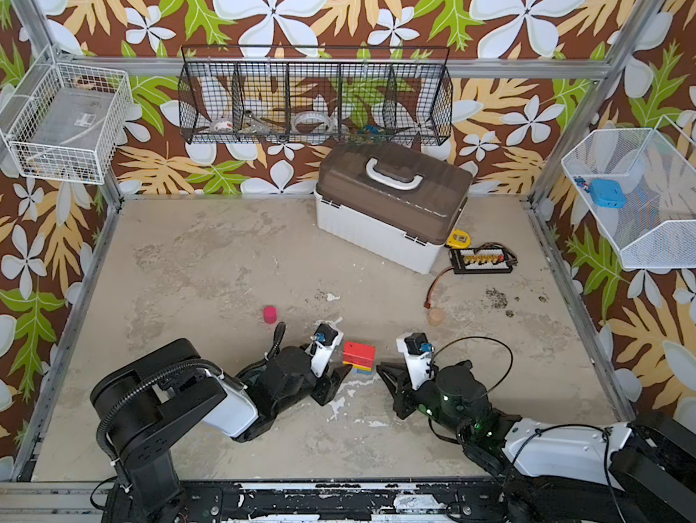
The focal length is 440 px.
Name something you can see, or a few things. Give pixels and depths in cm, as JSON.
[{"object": "red black power cable", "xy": [426, 304], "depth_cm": 101.2}, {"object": "white toolbox brown lid", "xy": [396, 203], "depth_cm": 96.4}, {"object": "black base rail", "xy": [479, 507], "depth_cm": 76.0}, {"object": "yellow tape measure", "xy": [459, 238], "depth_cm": 111.2}, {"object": "black wire basket", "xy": [238, 94], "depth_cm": 98.5}, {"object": "blue object in basket", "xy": [607, 193], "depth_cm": 87.2}]
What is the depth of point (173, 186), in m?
1.239
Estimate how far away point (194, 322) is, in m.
0.990
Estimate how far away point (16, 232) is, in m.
0.841
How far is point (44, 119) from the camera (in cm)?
87.6
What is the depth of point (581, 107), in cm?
103.3
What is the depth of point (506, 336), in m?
0.972
